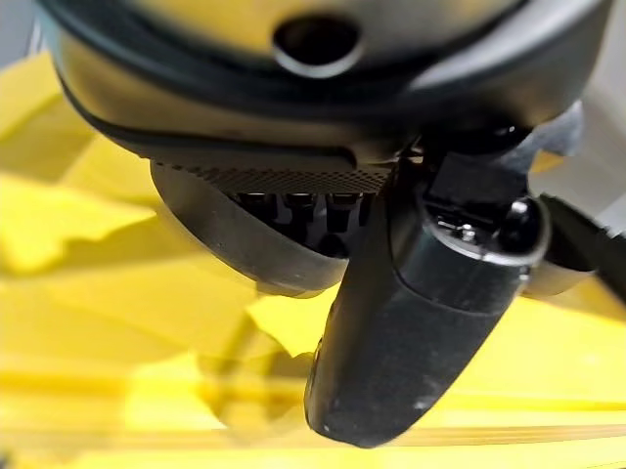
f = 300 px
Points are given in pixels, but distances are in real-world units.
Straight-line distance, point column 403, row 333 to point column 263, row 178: 5.3 cm.
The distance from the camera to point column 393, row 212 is 6.4 cm.
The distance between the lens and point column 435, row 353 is 6.8 cm.
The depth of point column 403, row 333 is 6.7 cm.
